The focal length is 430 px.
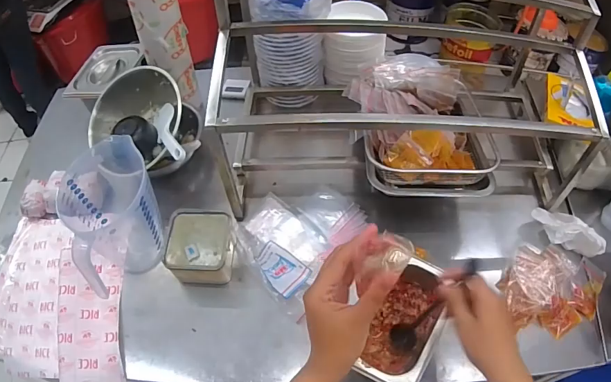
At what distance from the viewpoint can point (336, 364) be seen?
14.40 inches

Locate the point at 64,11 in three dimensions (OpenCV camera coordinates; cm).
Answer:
(-131.9, -98.1, 187.7)

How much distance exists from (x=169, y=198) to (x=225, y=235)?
234mm

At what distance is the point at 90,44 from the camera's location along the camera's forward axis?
6.370 feet

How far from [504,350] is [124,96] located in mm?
730

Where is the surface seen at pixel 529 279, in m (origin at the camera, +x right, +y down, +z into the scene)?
(0.350, 0.135, 0.592)

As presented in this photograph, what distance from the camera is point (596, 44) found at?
189.3cm

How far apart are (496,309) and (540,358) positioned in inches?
12.35

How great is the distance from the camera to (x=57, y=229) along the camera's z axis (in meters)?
0.727

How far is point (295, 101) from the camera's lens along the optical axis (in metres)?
0.868

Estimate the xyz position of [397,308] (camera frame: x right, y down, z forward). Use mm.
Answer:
(129, 166, 579)

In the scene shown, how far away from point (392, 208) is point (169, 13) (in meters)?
0.548

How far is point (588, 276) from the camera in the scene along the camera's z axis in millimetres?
616

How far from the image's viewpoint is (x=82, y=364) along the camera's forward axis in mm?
560

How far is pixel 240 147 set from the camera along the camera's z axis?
0.742m

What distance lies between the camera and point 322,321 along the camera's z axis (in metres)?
0.367
